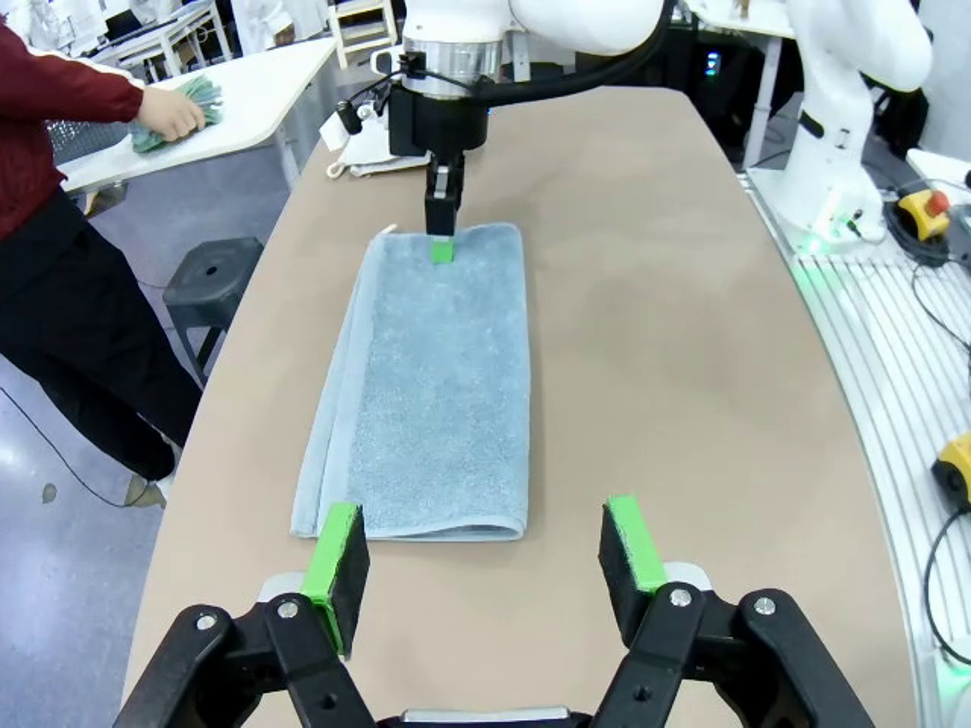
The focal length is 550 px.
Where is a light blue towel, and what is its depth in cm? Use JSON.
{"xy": [419, 436], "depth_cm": 43.6}
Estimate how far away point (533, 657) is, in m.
0.324
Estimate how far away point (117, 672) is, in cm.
107.8
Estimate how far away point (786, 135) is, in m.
2.348
